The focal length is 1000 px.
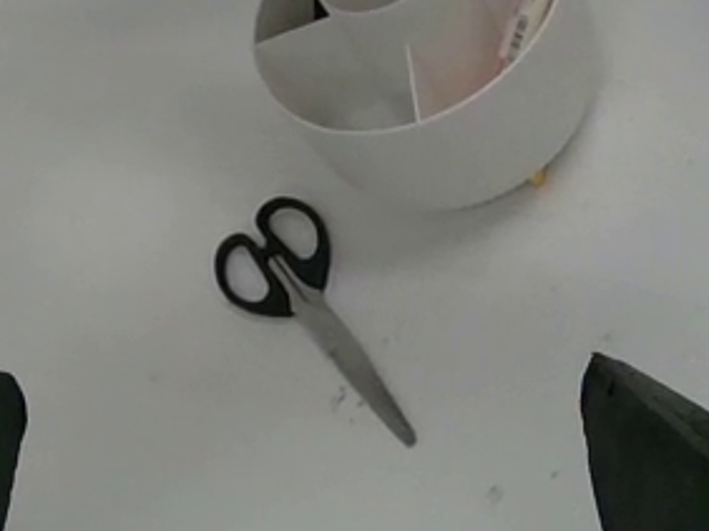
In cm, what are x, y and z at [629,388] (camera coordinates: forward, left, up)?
(12.9, -3.5, -1.6)

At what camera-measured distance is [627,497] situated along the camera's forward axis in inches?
5.06

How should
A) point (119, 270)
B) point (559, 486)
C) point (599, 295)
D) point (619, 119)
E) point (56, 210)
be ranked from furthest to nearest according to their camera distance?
point (56, 210) → point (119, 270) → point (619, 119) → point (599, 295) → point (559, 486)

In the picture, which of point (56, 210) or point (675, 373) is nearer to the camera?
point (675, 373)

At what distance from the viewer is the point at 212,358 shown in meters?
0.513

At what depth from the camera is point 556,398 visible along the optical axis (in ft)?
1.411

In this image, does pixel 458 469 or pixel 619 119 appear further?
pixel 619 119

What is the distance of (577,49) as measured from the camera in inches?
16.99

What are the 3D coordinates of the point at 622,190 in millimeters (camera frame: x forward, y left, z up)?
(459, -123, 35)

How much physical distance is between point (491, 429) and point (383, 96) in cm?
16.0

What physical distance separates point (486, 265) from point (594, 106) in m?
0.095

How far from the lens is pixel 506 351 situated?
44.8cm

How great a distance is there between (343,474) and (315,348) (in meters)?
0.066

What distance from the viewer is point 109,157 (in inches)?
23.97

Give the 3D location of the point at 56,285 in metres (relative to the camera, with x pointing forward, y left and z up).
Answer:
(0.580, 0.175, -0.012)

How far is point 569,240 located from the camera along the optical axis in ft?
1.507

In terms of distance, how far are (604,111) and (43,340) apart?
33.2 centimetres

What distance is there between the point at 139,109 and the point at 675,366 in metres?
0.363

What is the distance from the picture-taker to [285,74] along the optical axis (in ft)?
1.524

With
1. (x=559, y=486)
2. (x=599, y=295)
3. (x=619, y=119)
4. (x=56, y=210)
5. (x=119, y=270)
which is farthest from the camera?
(x=56, y=210)

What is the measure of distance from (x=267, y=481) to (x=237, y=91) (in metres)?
0.239

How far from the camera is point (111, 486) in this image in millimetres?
504

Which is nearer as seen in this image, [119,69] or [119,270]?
[119,270]
